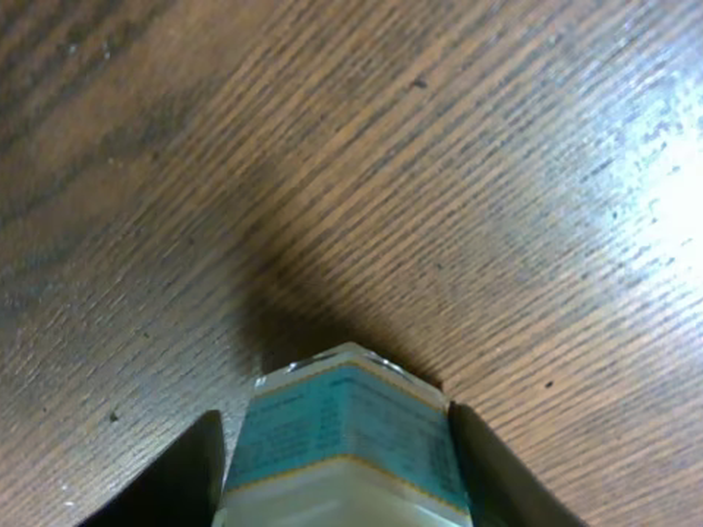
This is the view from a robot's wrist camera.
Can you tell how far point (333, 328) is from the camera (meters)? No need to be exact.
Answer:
The camera is 0.09 meters from point (333, 328).
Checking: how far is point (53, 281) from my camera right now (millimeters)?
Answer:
Its depth is about 92 millimeters.
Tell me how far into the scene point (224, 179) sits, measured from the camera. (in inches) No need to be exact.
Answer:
3 inches or so.
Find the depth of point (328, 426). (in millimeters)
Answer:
It's about 74 millimeters away.
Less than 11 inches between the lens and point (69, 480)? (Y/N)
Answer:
Y
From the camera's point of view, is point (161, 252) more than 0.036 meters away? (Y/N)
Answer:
Y
